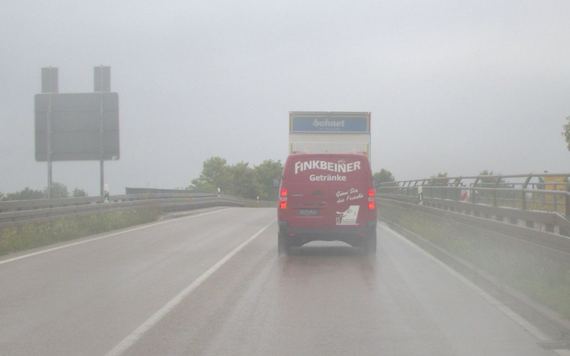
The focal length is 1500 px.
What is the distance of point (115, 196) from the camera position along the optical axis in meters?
45.4

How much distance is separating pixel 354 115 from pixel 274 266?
22.2m

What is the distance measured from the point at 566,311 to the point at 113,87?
39438 mm

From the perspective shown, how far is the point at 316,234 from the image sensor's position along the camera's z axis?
88.2ft

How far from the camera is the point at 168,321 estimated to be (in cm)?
1500

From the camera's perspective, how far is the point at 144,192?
51840 millimetres

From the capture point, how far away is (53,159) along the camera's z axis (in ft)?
176

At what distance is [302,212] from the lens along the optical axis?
27.0 m

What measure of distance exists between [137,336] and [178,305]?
284 centimetres

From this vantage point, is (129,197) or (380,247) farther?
(129,197)

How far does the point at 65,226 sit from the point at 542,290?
19.7m

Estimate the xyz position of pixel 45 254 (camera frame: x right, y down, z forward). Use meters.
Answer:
(-4.29, 1.35, 26.99)

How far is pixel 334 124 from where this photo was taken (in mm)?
45948

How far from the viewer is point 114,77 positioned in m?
53.4

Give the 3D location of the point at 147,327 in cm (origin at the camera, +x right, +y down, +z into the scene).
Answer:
(-132, 143, 1449)

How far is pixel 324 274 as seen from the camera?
21.8 metres

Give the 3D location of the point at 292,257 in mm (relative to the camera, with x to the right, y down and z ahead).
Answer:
(125, 1381, 26364)

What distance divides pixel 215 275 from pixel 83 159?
3274cm

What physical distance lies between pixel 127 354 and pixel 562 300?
210 inches
